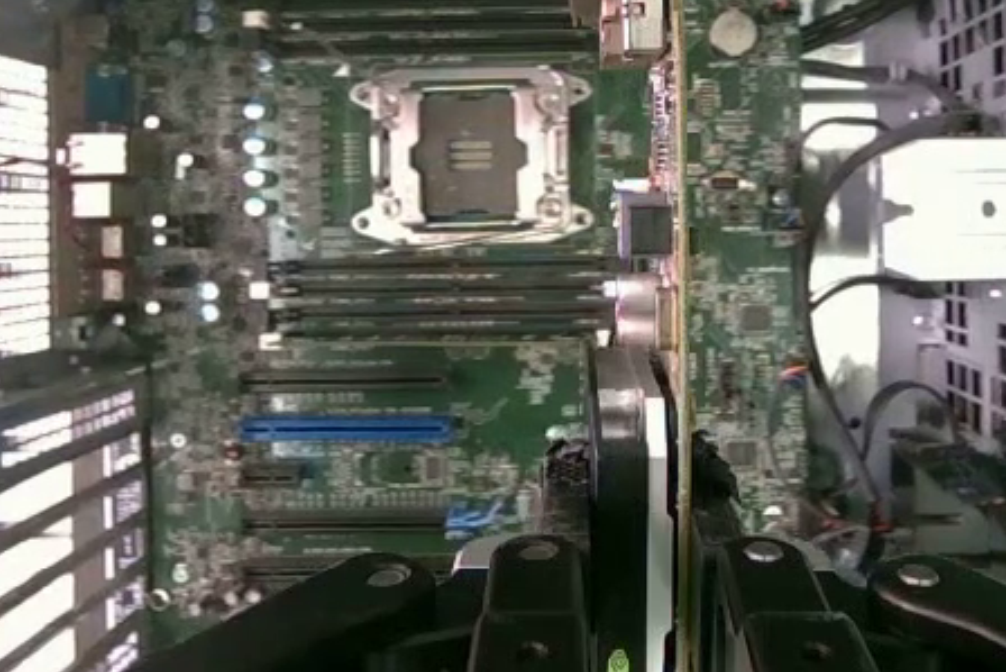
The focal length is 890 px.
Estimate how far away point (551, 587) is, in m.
0.097
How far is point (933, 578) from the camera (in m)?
0.100
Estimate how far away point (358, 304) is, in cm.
38.1
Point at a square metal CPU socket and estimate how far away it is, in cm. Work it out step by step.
Location: (470, 140)
Endpoints: (372, 157), (567, 153)
Size in the image = √((567 − 372)² + (157 − 153)²) = 195 px
Actual size ≈ 8.4 cm
Depth = focal length × actual size ÷ size in the image = 890 × 8.4 ÷ 195 = 38.3 cm
